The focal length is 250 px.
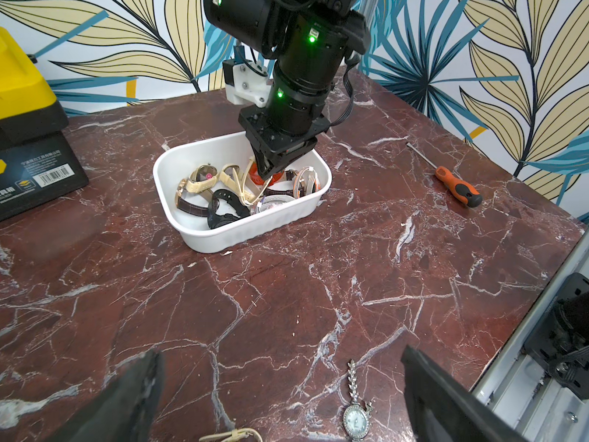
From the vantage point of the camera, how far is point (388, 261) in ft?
1.283

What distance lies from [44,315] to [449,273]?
1.781 feet

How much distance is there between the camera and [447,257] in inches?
16.41

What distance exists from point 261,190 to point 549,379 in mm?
447

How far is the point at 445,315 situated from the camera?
356mm

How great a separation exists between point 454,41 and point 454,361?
0.681m

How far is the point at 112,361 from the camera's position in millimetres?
255

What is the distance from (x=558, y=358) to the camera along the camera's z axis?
331 millimetres

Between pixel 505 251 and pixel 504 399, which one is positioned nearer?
pixel 504 399

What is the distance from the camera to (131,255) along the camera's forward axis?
0.324 m

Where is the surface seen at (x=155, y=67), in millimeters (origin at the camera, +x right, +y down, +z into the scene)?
(-306, -315, 523)

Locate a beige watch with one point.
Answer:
(231,434)

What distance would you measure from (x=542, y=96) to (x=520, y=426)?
588mm

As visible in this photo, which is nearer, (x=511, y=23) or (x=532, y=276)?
(x=532, y=276)

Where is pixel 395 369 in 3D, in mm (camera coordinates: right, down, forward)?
(119, 166, 302)

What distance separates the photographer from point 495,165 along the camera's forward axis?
1.973ft

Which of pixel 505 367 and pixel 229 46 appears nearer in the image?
pixel 505 367

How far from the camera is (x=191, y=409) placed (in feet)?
0.804
